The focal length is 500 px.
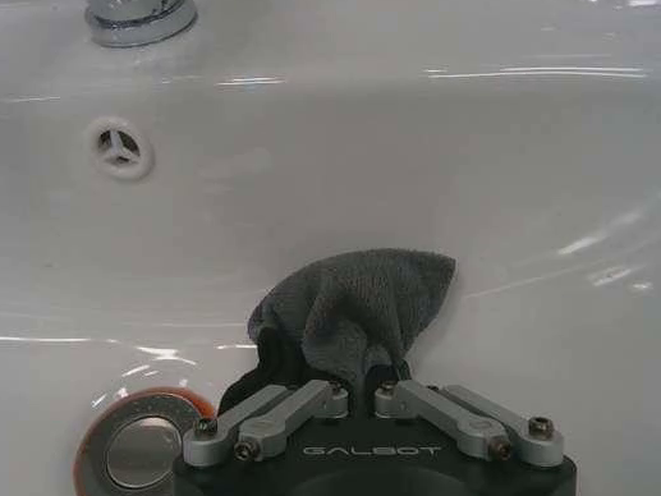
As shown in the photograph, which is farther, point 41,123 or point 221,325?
point 221,325

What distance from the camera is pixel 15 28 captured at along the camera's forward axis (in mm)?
221

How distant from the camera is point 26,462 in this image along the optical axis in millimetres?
224

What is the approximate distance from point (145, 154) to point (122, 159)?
1.6 cm

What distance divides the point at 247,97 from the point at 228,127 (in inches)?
0.57

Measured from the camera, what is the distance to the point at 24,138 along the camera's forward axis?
213 millimetres

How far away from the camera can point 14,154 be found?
216 mm

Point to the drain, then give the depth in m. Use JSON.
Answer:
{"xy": [138, 453], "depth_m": 0.217}

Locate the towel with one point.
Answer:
[356, 315]

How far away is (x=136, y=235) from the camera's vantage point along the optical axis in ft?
0.757

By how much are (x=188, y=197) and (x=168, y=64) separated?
0.055 meters

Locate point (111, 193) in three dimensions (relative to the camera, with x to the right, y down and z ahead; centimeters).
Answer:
(-9.8, -2.4, 22.2)

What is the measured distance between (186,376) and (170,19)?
15.8cm

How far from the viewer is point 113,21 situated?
21.3 centimetres

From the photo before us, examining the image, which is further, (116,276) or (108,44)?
(116,276)

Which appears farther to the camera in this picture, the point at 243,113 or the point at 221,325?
the point at 221,325

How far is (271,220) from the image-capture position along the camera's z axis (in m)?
0.223

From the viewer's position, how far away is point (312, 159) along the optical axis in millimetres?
207

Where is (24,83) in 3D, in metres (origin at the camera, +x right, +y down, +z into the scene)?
(-0.126, -0.068, 0.205)
